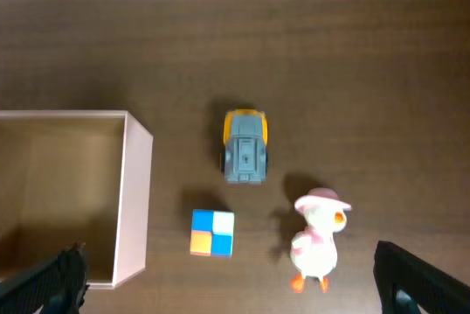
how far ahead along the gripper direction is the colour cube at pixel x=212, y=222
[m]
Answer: 0.21 m more.
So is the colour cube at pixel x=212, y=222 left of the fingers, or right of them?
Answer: From what I can see, left.
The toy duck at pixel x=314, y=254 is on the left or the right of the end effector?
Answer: Right, that's it.
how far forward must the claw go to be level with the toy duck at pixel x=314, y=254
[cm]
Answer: Something like 19 cm.
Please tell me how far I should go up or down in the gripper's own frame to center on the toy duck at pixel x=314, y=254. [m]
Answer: The up/down offset of the toy duck at pixel x=314, y=254 from the tool axis, in the gripper frame, is 0.17 m down.
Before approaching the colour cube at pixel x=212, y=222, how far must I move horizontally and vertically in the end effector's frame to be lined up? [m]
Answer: You'd move 0.01 m to the left and 0.15 m down.
